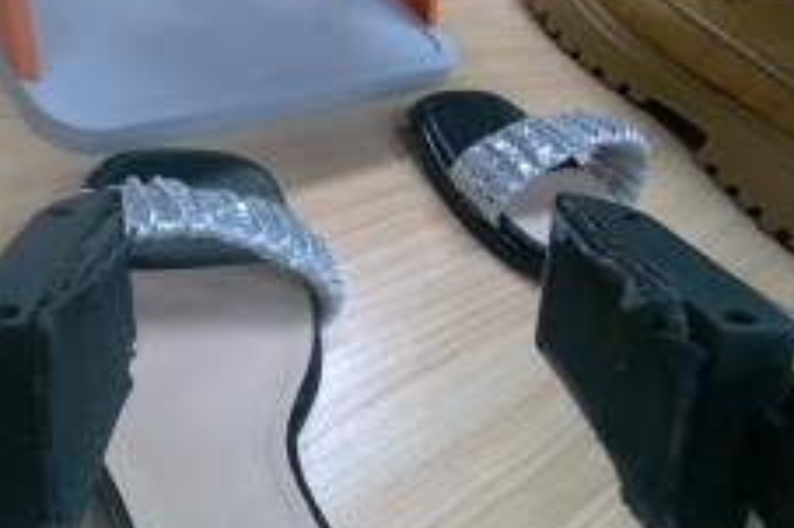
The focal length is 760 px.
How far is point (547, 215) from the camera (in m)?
0.34
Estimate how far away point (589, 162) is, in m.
0.37
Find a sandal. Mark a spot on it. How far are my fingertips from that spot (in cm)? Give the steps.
Where the fingertips would meet: pixel (357, 271), depth ≈ 11.2 cm
Sandal: pixel (505, 159), depth ≈ 31.9 cm
Ahead = object depth - fingertip depth = 31.9 - 11.2 = 20.7 cm
Right of the fingertips ≈ 8.1 cm
Down from the fingertips ≈ -4.4 cm
Straight-line distance = √(ahead² + right² + down²) = √(20.7² + 8.1² + (-4.4)²) = 22.7 cm
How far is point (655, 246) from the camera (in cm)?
9.1
